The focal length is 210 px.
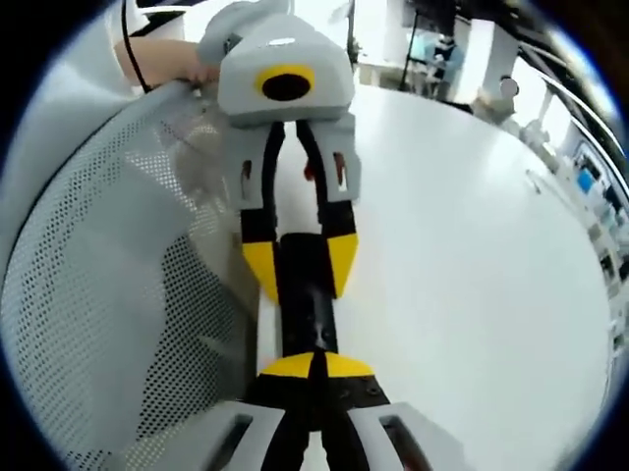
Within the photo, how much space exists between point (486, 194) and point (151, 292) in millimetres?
426

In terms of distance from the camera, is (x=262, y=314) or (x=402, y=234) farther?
(x=402, y=234)

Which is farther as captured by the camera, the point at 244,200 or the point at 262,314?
the point at 262,314

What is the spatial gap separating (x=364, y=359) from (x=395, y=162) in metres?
0.25

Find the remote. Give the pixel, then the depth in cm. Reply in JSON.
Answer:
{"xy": [307, 314], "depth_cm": 13.6}

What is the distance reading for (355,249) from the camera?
0.14 metres

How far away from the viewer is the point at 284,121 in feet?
0.34

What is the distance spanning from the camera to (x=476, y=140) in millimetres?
351

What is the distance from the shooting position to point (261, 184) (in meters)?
0.12

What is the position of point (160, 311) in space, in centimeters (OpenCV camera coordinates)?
(-11.9, 4.5, 12.4)

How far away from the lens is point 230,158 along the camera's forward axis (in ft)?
0.38

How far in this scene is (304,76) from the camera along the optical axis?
0.204 feet

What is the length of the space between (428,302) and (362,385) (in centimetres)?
11.2

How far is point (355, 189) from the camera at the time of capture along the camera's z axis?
0.12 metres

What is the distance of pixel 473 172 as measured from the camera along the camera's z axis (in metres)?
0.26

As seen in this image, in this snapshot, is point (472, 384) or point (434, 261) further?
point (434, 261)

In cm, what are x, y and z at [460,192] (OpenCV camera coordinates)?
(20.1, -8.5, 22.8)

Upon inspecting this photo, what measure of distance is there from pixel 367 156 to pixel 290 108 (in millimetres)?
197
